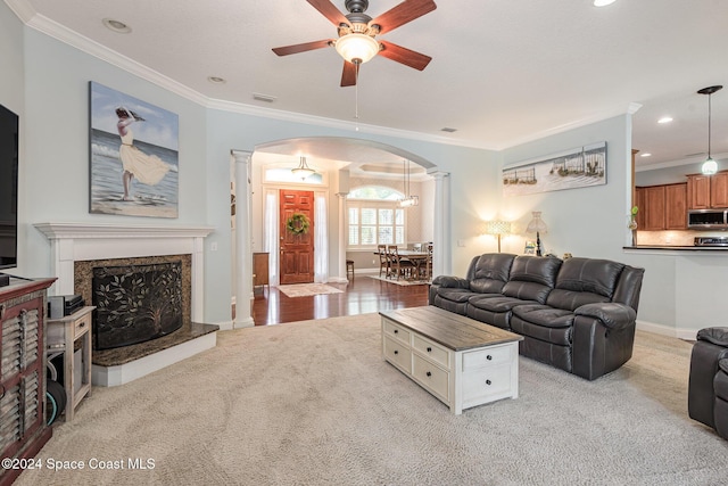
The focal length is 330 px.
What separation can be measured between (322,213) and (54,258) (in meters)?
6.72

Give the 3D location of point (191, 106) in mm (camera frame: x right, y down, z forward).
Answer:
(-2122, -1681, 4117)

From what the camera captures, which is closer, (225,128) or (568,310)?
(568,310)

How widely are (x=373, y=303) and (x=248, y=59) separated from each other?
431cm

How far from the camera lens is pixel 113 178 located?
3.24 m

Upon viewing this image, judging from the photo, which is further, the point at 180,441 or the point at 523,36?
the point at 523,36

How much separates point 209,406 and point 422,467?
1.60 meters

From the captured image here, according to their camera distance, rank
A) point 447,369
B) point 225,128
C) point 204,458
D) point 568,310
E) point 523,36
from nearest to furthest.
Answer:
1. point 204,458
2. point 447,369
3. point 523,36
4. point 568,310
5. point 225,128

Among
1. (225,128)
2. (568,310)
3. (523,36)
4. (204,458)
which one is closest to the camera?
(204,458)

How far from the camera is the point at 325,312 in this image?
5.50 metres

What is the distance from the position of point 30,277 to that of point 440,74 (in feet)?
13.6

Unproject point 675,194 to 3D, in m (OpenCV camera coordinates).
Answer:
(7.08, -1.11, 7.61)

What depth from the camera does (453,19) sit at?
2686 millimetres

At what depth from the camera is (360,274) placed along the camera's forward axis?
10.5 metres

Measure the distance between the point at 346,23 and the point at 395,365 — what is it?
9.11 feet

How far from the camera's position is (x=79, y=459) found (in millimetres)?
1872

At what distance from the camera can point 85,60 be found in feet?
9.95

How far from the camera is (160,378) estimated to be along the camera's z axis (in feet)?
9.69

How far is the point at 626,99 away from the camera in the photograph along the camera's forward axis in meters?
4.27

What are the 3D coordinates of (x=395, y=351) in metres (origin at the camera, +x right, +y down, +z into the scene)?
(0.29, 1.01, 3.12)

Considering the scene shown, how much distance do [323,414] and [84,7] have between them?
11.6 ft

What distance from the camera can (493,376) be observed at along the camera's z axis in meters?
2.48

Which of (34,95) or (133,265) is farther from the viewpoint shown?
(133,265)
